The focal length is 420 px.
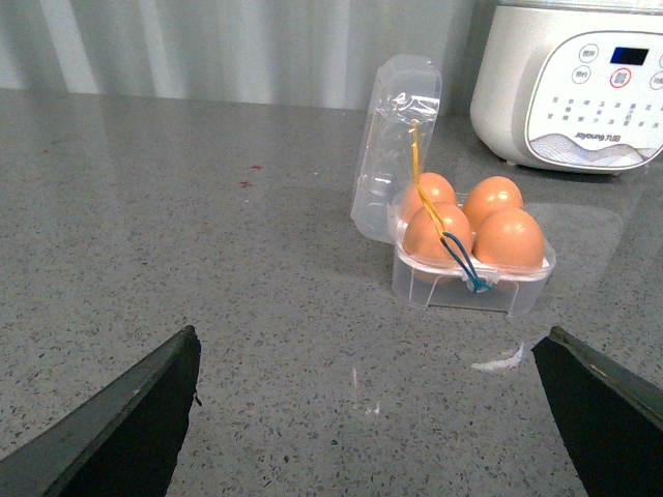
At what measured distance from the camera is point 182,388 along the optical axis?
8.9 centimetres

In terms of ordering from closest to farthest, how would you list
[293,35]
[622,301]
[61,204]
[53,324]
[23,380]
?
[23,380]
[53,324]
[622,301]
[61,204]
[293,35]

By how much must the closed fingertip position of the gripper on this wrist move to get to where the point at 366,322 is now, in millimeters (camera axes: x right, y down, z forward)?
(13, 20, 150)

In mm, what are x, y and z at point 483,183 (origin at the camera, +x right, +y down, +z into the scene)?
(109, -51, 295)

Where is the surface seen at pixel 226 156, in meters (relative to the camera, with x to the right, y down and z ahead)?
(-0.121, -0.114, 0.481)

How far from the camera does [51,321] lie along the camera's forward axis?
9.41 inches

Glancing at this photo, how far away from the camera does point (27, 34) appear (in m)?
0.677

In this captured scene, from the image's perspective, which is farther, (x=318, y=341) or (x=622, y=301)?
(x=622, y=301)

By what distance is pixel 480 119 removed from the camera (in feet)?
1.691

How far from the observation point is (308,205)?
38.2 cm

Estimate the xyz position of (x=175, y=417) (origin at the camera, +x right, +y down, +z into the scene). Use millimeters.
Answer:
(-33, 34, 87)

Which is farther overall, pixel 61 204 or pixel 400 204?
pixel 61 204

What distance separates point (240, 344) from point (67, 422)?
16.6 centimetres

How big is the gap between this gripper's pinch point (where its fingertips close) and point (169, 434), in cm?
4.8

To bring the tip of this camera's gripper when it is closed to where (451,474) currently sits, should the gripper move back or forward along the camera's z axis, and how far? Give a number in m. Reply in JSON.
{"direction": "forward", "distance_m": 0.072}

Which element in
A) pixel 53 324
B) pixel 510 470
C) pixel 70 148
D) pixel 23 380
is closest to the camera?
pixel 510 470

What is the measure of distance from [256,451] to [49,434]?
5.04 inches

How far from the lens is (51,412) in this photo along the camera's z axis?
0.623ft

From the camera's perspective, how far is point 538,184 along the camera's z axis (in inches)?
17.96

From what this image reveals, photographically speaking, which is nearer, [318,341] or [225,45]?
[318,341]

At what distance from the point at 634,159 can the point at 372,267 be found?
345 millimetres

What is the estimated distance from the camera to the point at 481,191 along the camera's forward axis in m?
0.290

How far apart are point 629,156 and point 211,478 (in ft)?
1.630

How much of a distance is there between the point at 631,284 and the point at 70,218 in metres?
0.443

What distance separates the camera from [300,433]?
18.7cm

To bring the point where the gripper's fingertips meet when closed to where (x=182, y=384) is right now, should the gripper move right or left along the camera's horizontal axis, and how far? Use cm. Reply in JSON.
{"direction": "left", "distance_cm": 4.1}

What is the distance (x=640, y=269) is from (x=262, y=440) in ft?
1.026
